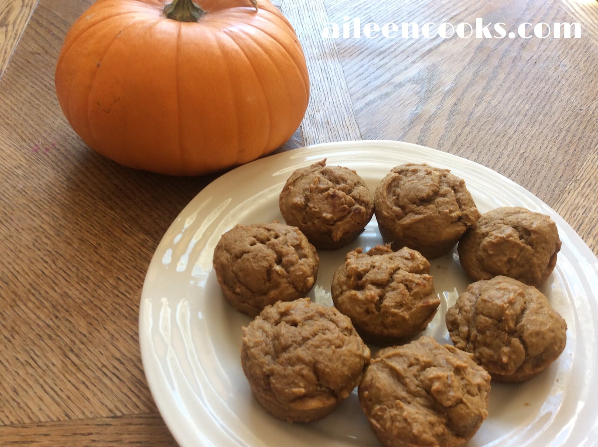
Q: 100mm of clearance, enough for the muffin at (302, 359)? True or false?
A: true
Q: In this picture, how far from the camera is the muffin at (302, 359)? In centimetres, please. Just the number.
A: 35.0
